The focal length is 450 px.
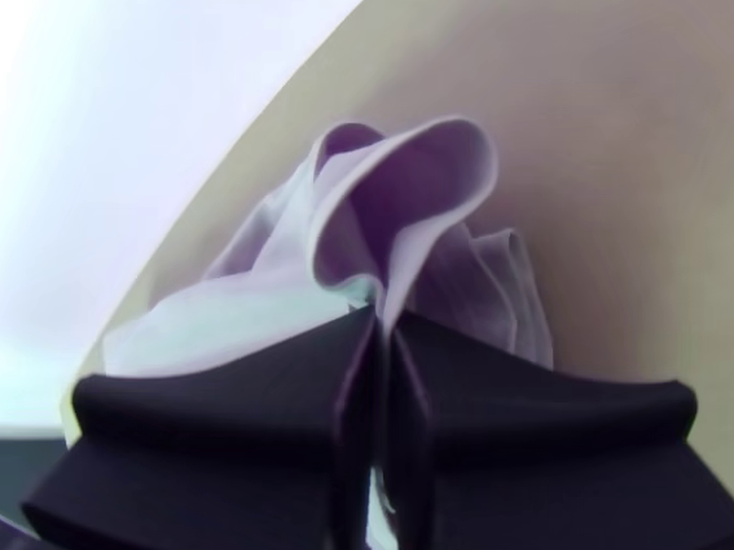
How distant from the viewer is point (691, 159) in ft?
0.303

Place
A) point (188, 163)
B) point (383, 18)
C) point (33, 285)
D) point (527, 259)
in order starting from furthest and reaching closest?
point (33, 285) > point (188, 163) > point (383, 18) > point (527, 259)

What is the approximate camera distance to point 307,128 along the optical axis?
0.195 m

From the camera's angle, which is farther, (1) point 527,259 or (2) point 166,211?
(2) point 166,211

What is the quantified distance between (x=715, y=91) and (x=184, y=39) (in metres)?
0.238

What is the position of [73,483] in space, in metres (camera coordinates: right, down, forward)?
(-0.029, 0.022, 0.034)

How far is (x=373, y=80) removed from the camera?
0.552ft

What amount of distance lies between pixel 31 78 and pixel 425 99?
0.717ft

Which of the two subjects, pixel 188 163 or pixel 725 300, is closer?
pixel 725 300

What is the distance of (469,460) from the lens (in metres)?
0.040

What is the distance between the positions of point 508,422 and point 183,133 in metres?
0.276

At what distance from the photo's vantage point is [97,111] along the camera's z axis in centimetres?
22.0

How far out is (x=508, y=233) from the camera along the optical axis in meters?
0.124

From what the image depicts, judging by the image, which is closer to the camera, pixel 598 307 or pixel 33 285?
pixel 598 307

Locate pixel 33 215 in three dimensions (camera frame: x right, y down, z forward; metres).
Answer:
(-0.266, -0.034, 0.278)

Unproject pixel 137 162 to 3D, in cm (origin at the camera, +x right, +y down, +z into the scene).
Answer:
(-15.8, -7.2, 26.9)

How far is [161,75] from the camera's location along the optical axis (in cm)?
21.5

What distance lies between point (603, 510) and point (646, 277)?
0.090 metres

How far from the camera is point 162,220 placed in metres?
0.316

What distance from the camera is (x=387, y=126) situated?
0.535ft

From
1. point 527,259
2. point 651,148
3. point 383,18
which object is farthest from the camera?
point 383,18

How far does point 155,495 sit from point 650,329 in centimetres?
11.7
